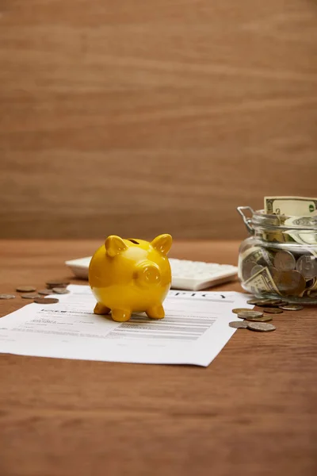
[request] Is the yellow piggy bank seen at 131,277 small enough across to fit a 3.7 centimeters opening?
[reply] No.
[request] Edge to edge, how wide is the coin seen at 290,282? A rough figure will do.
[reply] My estimate is 3 centimeters.
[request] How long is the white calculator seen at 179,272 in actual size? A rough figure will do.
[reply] Approximately 18 centimeters.
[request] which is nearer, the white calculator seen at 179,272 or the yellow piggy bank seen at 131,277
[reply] That's the yellow piggy bank.
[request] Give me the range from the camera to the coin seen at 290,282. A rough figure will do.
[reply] Roughly 96 centimeters.
